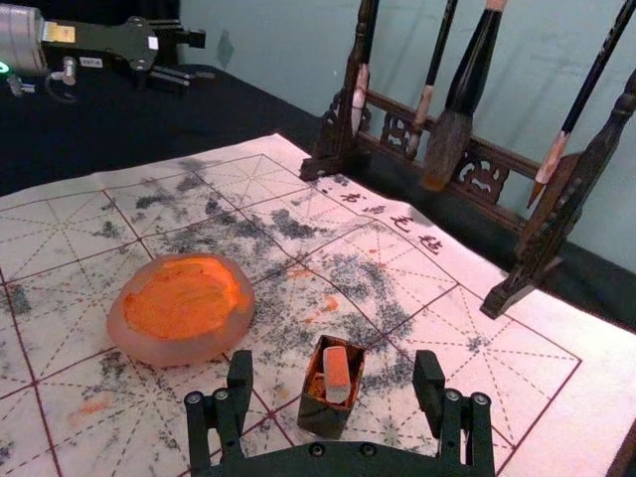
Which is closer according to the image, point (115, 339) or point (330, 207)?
point (115, 339)

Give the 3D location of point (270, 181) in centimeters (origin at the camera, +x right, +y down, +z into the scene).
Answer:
(-5.1, -6.6, 45.0)

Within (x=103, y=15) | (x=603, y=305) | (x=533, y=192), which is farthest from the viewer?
(x=103, y=15)

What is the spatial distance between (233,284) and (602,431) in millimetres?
251

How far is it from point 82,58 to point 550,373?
459 mm

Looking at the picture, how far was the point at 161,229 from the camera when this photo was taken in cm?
35.6

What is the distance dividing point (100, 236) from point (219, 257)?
4.59 inches

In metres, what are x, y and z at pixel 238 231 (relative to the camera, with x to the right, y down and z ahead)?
(-0.071, -0.007, 0.366)

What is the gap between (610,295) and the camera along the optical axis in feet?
1.10

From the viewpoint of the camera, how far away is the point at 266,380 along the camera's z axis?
0.788ft

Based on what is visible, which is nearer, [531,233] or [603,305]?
[531,233]

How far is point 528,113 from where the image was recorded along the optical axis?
0.41 m

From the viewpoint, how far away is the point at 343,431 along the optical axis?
0.728ft

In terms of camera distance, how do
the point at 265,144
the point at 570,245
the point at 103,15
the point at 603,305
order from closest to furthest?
1. the point at 603,305
2. the point at 570,245
3. the point at 265,144
4. the point at 103,15

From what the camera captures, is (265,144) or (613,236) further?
(265,144)

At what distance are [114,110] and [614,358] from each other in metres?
0.65

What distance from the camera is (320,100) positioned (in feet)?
2.06

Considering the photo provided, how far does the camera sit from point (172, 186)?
42.0 centimetres

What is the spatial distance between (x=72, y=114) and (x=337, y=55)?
15.19 inches

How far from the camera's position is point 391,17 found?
0.49 m

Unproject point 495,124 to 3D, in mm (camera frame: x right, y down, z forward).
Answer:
(202, -128, 436)

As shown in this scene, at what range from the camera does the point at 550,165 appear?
0.27m

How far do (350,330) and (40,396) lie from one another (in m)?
0.19
